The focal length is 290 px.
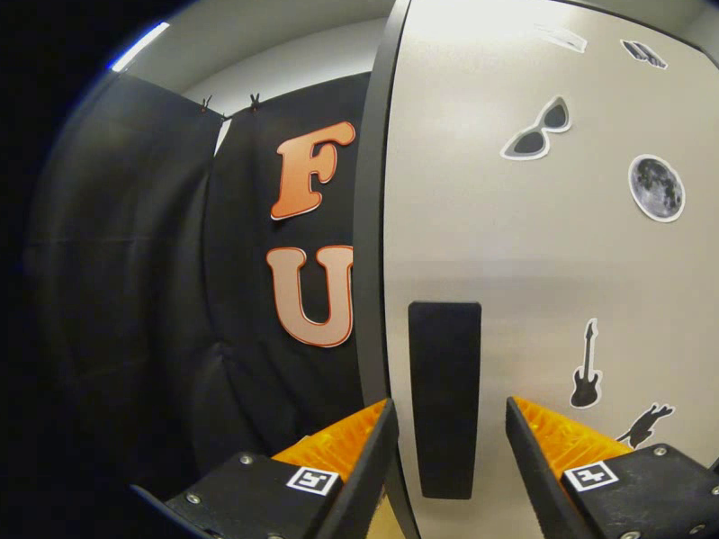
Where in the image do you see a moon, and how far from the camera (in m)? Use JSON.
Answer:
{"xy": [656, 187], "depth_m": 0.094}

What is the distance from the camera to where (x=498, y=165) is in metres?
0.130

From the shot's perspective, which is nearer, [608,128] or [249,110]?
[608,128]

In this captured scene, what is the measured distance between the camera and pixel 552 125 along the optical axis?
0.386 feet

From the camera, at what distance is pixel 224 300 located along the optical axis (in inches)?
34.95

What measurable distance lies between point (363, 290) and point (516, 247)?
8.2 cm

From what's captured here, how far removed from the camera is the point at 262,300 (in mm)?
842

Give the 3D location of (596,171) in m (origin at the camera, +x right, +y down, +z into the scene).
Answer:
(0.118, -0.063, 0.110)

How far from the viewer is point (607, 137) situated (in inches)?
4.14

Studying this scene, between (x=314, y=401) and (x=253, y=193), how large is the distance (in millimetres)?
739

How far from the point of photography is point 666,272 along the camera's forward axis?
0.094m

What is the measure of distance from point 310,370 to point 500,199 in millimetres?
774

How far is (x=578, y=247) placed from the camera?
0.381 feet

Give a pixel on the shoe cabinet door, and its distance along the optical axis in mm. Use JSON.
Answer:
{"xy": [584, 259], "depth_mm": 115}

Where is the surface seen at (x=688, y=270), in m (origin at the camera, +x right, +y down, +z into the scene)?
(0.179, -0.002, 0.086)

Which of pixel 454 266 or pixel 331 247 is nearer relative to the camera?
pixel 454 266

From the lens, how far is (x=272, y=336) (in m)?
0.830

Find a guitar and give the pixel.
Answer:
[586,365]

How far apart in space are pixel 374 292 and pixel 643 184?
0.166 metres

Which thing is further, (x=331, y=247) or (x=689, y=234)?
(x=331, y=247)
